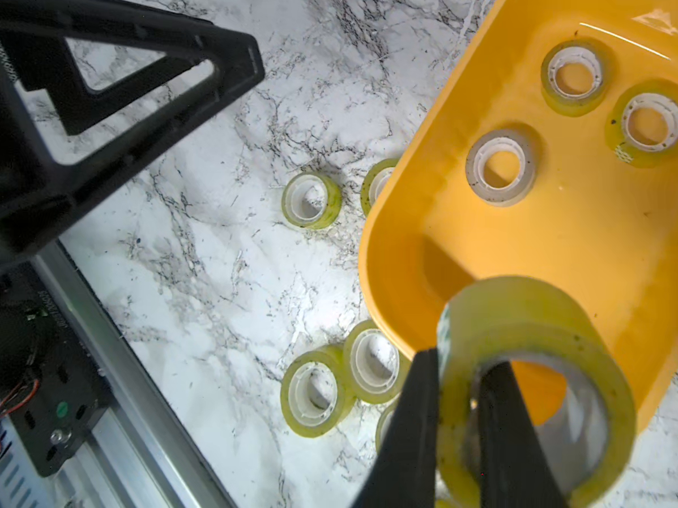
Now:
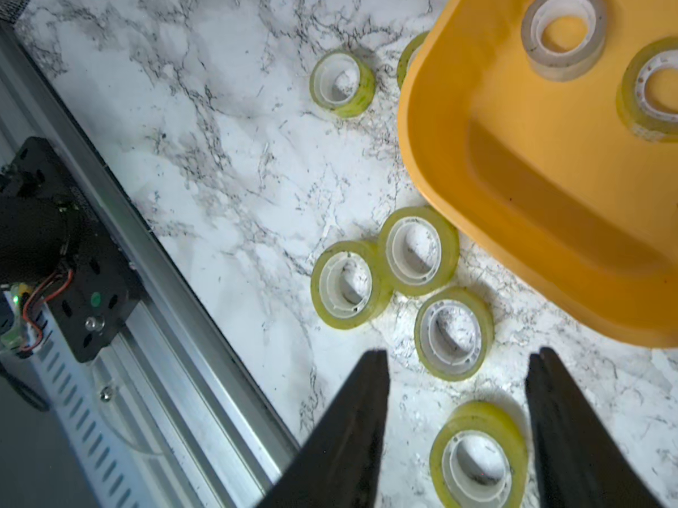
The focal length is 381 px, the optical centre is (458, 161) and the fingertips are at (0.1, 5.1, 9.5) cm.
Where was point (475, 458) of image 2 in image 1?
out of view
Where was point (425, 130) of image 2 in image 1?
[382, 261]
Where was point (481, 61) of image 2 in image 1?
[433, 189]
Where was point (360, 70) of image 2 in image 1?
[328, 190]
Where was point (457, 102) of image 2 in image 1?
[412, 228]
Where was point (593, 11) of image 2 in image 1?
[523, 154]
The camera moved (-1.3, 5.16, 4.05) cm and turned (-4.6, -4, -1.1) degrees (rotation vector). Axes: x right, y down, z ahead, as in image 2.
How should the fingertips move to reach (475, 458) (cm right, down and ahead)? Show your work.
In image 1: out of view, so can't triangulate
Depth by eye ~ 21.0 cm
Right of the camera ~ 0.9 cm
Down from the camera ~ 15.3 cm
Offset = (right, down, depth) - fingertips = (0.9, 15.3, 21.0) - (0.1, 5.1, 9.5) = (0.8, 10.2, 11.5) cm
Is that point where the fingertips would close? no
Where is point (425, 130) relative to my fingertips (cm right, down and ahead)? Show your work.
In image 1: (382, 261)
Lens distortion: small, but non-square pixels can throw off triangulation
Depth by eye ~ 19.4 cm
Right of the camera = (x - centre x) * depth / focal length = (425 - 458) * 19.4 / 381 = -1.7 cm
Down from the camera = (y - centre y) * depth / focal length = (130 - 161) * 19.4 / 381 = -1.6 cm
Offset = (right, down, depth) - fingertips = (-1.7, -1.6, 19.4) - (0.1, 5.1, 9.5) = (-1.8, -6.7, 9.9) cm
Is that point where the fingertips would close? no
